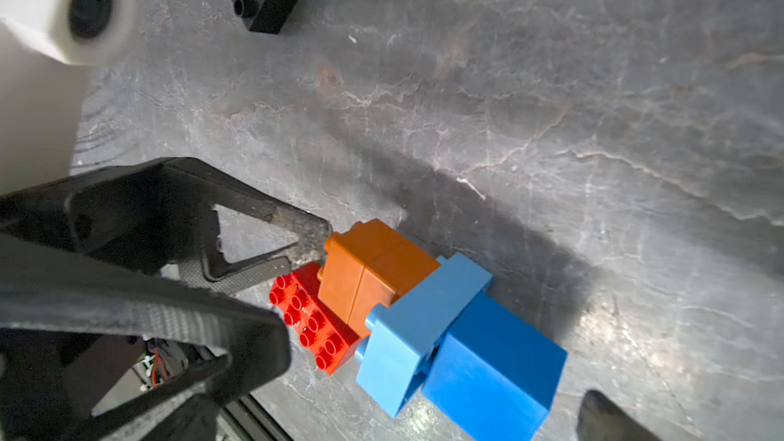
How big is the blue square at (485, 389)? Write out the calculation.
True span ≈ 4.2 cm
Opposite edges: (460, 426), (530, 326)
Apparent span = sqrt((530 - 460)^2 + (426 - 326)^2) = 122 px
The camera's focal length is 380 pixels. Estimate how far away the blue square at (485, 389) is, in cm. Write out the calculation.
Depth = focal length * true span / apparent span = 380 * 4.2 / 122 = 13.1 cm
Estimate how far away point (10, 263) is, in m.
0.081
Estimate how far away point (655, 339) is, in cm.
13.7
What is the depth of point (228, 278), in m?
0.175
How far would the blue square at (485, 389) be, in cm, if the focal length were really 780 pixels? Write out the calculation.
Depth = focal length * true span / apparent span = 780 * 4.2 / 122 = 26.9 cm
